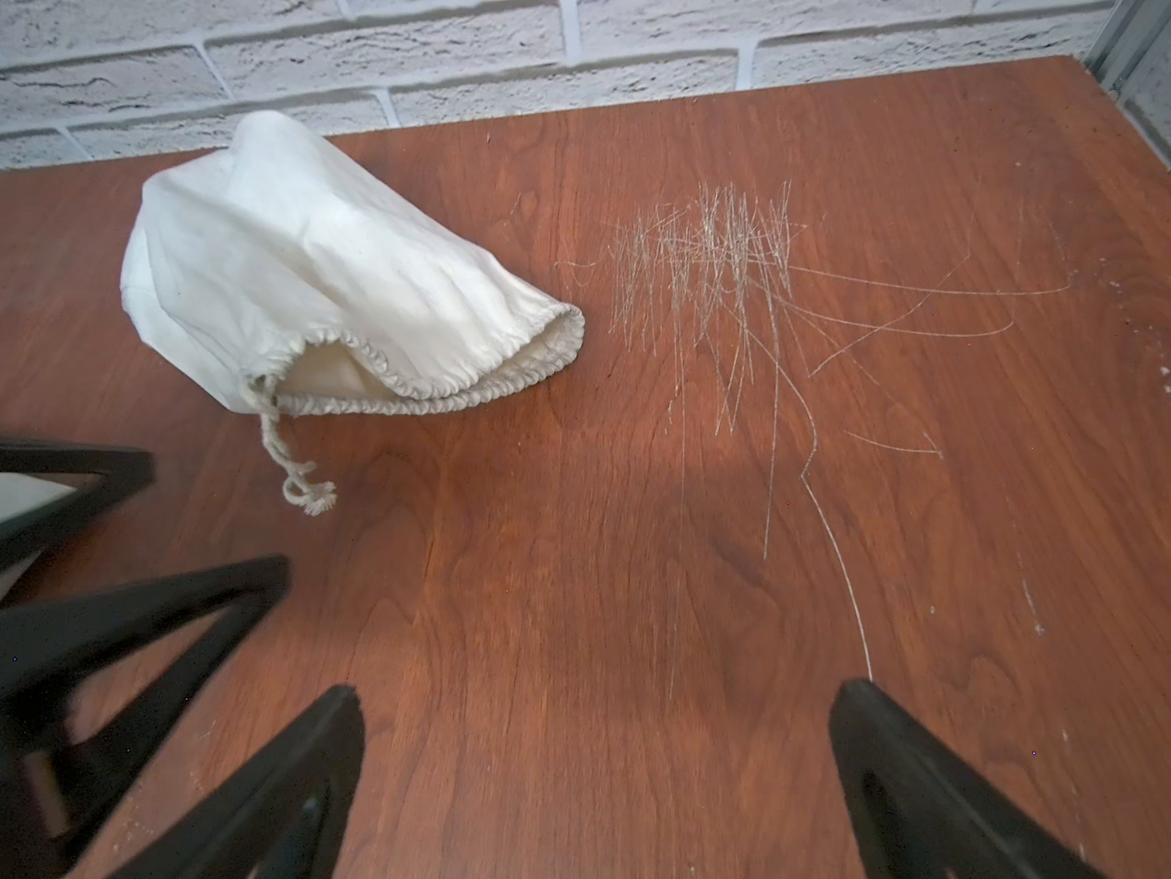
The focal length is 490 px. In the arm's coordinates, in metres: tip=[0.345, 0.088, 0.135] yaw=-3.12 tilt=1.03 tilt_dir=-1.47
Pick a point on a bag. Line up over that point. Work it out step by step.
Bag: at (318, 252)
Spot straight below the gripper: (644, 741)
Gap right in the picture ≈ -0.160 m
Gap up in the picture ≈ 0.205 m
Picture right, in the arm's axes = (cos(yaw), sin(yaw)) = (cos(-3.12), sin(-3.12)) = (-1.000, -0.022)
Picture up, in the arm's axes = (-sin(yaw), cos(yaw)) = (0.022, -1.000)
Move = gap right * picture right + gap up * picture up = -0.160 * (-1.000, -0.022) + 0.205 * (0.022, -1.000) = (0.165, -0.201) m
Goal = tip + move = (0.345, 0.088) + (0.165, -0.201) = (0.510, -0.113) m
Length of the move = sqrt(0.165^2 + (-0.201)^2) = 0.260 m
Lined up before the move (within 0.02 m)? 0.260 >= 0.02, so no
